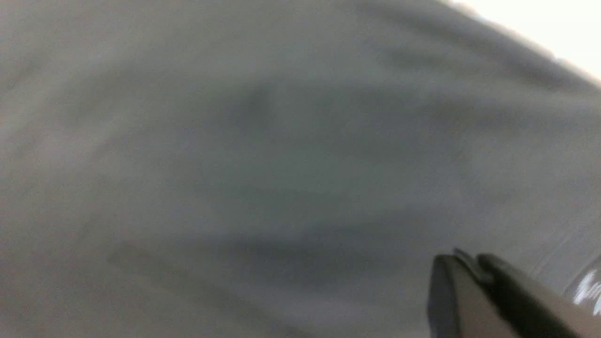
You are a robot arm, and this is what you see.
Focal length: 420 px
What's the depth of the spot at column 73, row 83 in this frame? No need to be exact.
216mm

Find the real distance, not the image one, between the spot at column 73, row 83 and the shirt located at column 235, row 165. No need to be exact.
90mm

The spot at column 536, row 88 is how far from the camera? No need to be exact.
205mm

